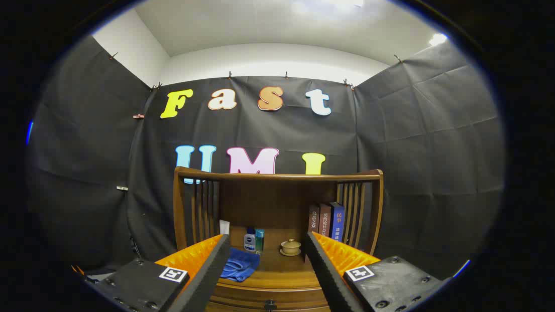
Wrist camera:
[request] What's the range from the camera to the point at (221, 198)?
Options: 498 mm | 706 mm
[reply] 706 mm
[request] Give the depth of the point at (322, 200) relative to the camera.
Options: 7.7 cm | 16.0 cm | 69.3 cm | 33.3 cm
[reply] 69.3 cm
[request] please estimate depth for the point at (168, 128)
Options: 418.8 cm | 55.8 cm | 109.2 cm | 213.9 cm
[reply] 109.2 cm
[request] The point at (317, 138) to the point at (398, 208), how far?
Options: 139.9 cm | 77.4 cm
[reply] 77.4 cm
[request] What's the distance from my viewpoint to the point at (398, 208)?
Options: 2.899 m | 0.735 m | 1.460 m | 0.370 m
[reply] 0.735 m
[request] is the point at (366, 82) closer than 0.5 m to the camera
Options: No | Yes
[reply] No
